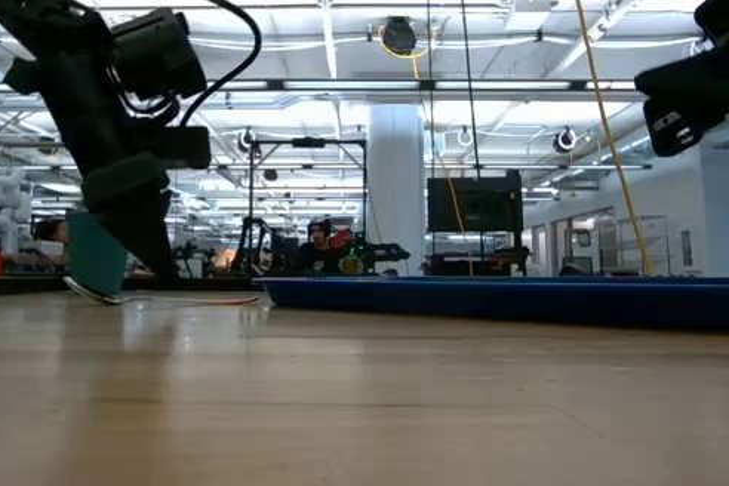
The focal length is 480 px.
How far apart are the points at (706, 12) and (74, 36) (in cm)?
52.4
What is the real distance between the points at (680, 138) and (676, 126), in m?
0.014
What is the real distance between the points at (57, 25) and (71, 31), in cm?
1.7
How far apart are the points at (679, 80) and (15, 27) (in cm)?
50.0
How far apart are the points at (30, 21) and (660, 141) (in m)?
0.543
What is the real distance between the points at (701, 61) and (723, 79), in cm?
1.9
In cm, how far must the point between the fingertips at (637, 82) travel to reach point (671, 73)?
2.1
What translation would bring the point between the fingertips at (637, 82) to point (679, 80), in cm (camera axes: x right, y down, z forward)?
2.3, 0.2, -1.0
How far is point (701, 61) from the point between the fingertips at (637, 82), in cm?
4.2
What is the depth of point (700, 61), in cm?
33.7
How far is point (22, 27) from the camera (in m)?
0.389
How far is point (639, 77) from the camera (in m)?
0.343
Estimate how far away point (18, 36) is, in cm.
39.1
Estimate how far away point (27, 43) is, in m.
0.403
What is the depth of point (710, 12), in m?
0.384
